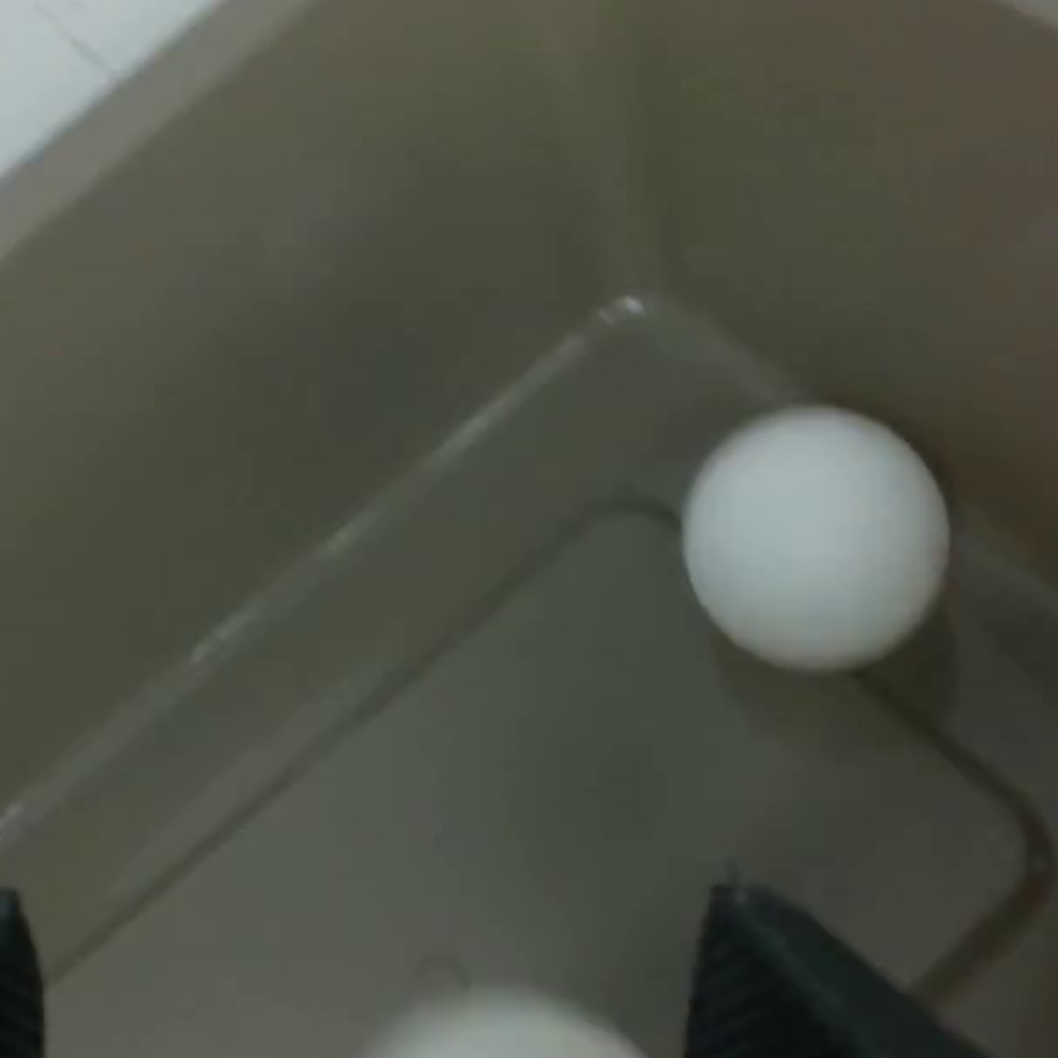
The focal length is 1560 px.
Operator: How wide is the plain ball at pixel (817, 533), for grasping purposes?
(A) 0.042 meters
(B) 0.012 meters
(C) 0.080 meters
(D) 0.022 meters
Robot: A
